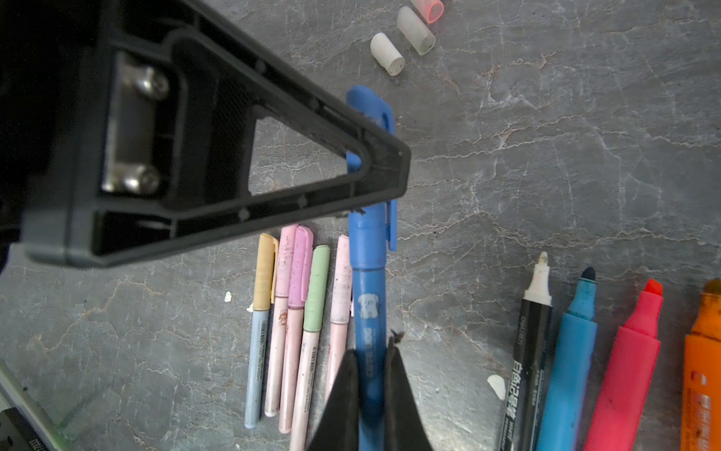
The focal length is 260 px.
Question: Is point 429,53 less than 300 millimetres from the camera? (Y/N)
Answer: Y

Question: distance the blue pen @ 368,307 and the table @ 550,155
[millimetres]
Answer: ~151 millimetres

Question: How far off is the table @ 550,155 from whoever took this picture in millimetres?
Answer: ~158 millimetres

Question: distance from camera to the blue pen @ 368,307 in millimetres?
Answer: ~87 millimetres

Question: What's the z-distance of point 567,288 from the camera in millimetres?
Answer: ~146 millimetres

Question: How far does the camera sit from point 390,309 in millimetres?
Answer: ~181 millimetres

